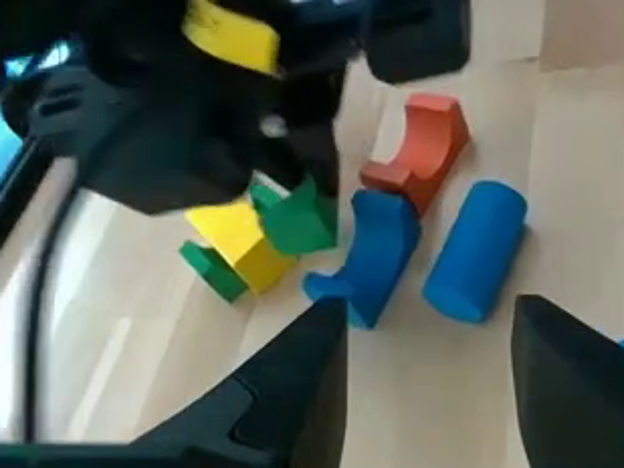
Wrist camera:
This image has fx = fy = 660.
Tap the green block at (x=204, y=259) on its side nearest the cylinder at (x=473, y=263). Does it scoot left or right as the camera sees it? left
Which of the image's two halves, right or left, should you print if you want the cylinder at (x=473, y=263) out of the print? left
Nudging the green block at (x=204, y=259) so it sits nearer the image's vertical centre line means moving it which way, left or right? right
